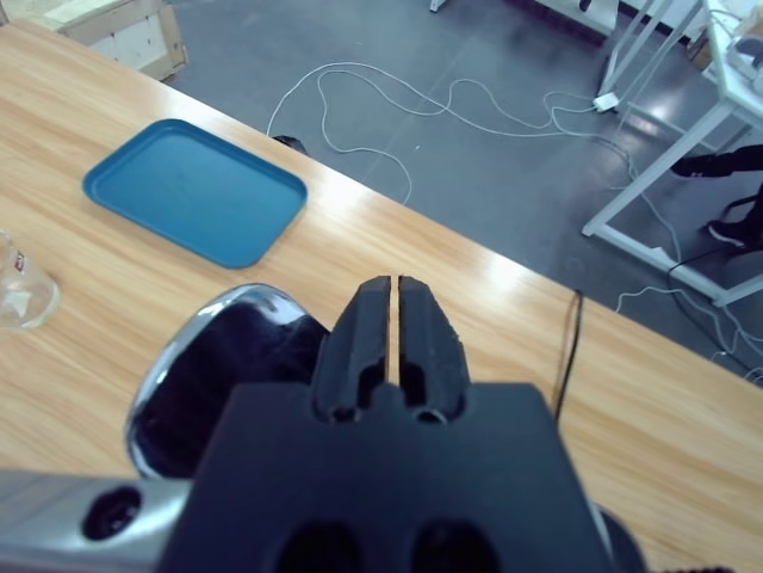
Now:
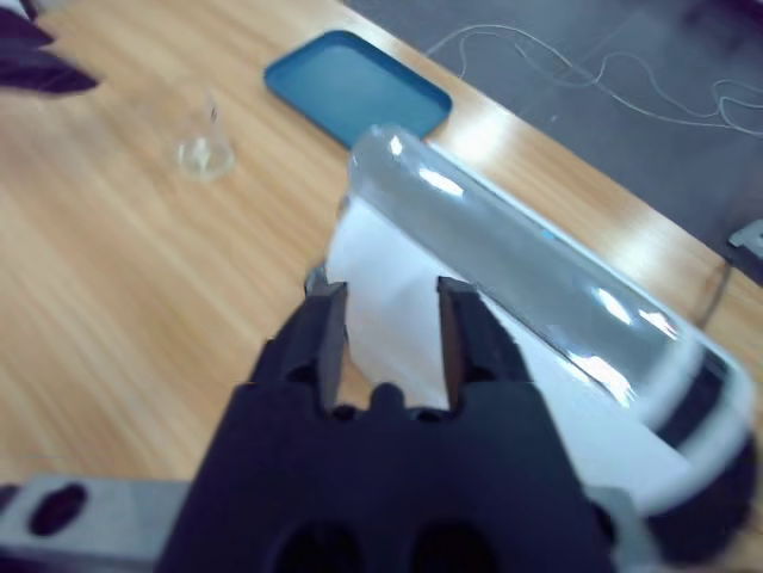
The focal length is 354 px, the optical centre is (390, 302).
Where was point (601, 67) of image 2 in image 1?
[449, 94]
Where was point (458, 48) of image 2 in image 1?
[316, 87]
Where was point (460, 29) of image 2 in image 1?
[314, 69]
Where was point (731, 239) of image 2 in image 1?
[583, 231]
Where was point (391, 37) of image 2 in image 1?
[229, 119]
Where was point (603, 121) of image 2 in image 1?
[460, 144]
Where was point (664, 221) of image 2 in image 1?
[515, 267]
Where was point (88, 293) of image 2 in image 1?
out of view
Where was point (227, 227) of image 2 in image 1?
[63, 383]
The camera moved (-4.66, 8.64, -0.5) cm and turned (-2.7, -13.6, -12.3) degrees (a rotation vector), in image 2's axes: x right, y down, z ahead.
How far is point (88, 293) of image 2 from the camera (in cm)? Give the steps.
Same point in image 1: out of view, so can't triangulate
Depth by eye ≈ 35.6 cm
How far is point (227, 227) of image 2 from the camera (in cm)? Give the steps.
Same point in image 1: (63, 383)
Lens distortion: small
Without the rotation = (63, 383) rotated by (2.7, 13.6, 12.3) degrees = (187, 303)
Disparity in y = 303 - 227 = 76 px
Pixels from centre = 303 - 302 = 1 px
Depth = (focal length × move down - pixels from centre × move ahead) / disparity = (354 × 8.64 - 1 × (-0.5)) / 76 = (3058.56 - (-0.5)) / 76 = 3059.06 / 76 = 40.3 cm
